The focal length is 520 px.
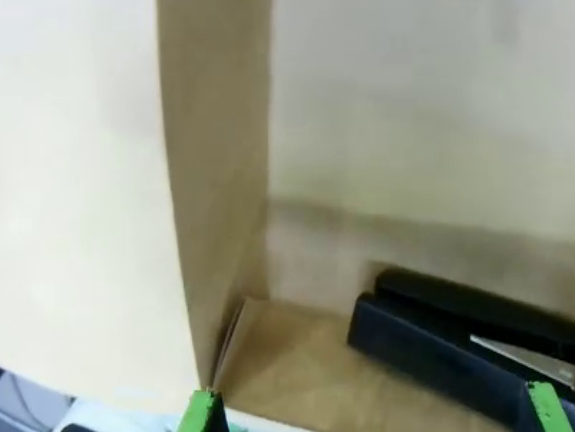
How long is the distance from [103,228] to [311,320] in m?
0.133

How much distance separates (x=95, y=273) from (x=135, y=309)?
0.84 inches

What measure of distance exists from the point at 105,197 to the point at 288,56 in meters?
0.097

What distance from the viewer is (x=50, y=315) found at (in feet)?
0.711

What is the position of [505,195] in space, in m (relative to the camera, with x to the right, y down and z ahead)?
(0.096, -0.010, 0.217)

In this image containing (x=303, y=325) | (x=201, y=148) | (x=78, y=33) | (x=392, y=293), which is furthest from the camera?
(x=303, y=325)

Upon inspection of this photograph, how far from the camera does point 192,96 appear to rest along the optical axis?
0.549 feet

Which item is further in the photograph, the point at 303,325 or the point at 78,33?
the point at 303,325

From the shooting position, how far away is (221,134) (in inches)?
7.68

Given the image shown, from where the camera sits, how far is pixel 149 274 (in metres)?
0.186

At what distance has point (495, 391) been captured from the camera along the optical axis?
8.43 inches

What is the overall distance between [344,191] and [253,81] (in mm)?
68

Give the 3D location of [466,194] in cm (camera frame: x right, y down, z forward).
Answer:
(8.0, -1.1, 22.4)

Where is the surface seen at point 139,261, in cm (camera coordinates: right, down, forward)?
(-5.4, 1.6, 18.4)

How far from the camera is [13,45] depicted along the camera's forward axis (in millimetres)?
154

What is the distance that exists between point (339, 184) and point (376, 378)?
0.311 ft

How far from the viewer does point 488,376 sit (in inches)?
8.45

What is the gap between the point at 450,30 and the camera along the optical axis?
0.625 feet

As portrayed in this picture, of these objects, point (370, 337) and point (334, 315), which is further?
point (334, 315)

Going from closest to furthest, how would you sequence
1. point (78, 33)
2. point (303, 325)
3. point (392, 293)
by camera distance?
point (78, 33), point (392, 293), point (303, 325)

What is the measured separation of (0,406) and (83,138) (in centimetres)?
364.4

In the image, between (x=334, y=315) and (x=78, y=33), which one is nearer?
(x=78, y=33)

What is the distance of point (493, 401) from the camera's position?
216 millimetres
